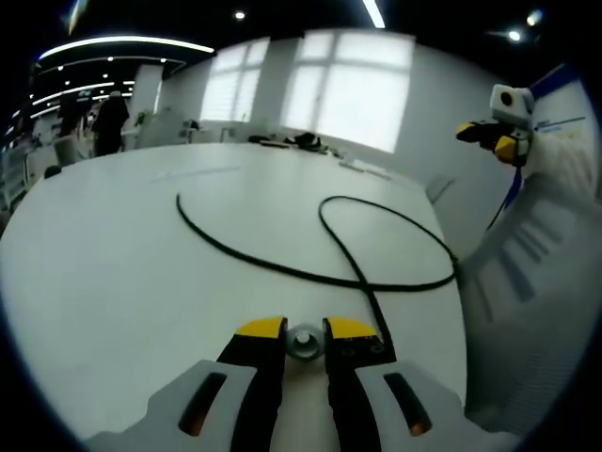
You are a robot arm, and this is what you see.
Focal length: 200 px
<question>Okay, the point at <375, 144> versus the point at <352, 160>: which one's closer to the camera?</question>
<answer>point at <352, 160></answer>
<question>i need the depth for the point at <344, 222>
Answer in m.</question>
<answer>0.33</answer>
<question>What's the z-distance of the point at <174, 97> from the camera in m?</question>
<answer>3.75</answer>
<question>Is it more than 1m from the camera to the point at <303, 140>?</question>
<answer>yes</answer>
<question>distance from camera to the point at <305, 269> in m?</question>
<answer>0.20</answer>
<question>From where this photo was taken, how far away is the point at <166, 93> in m?</question>
<answer>3.90</answer>
